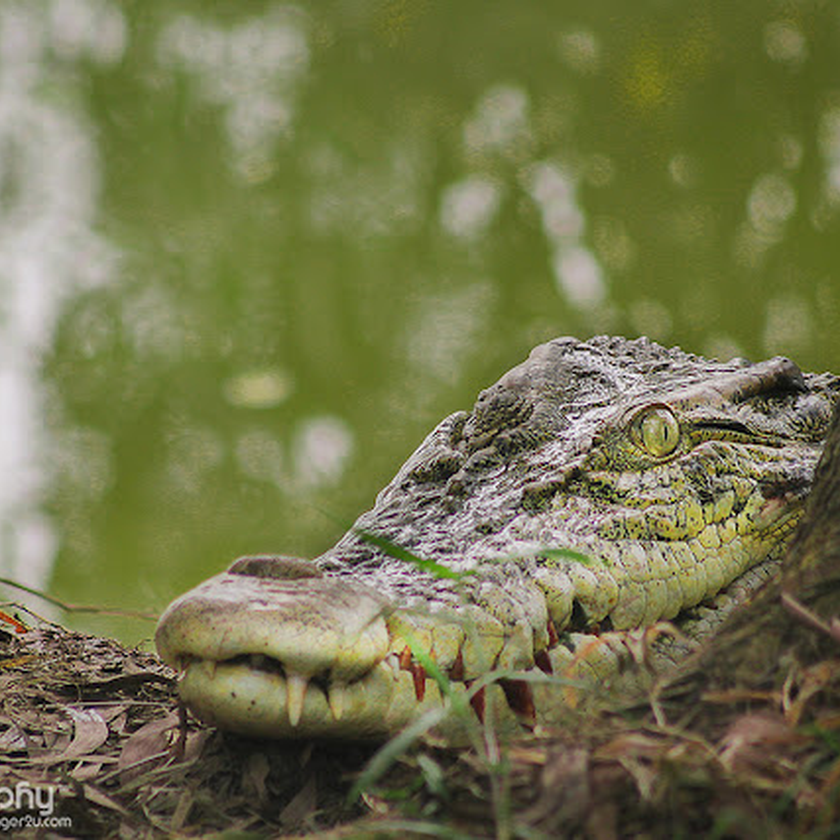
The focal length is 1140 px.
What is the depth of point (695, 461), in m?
0.837
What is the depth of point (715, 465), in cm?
84.1
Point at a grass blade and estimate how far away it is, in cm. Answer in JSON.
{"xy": [408, 555], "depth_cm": 48.4}
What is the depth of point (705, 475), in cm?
83.2
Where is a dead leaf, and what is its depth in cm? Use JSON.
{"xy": [81, 738], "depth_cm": 69.8}
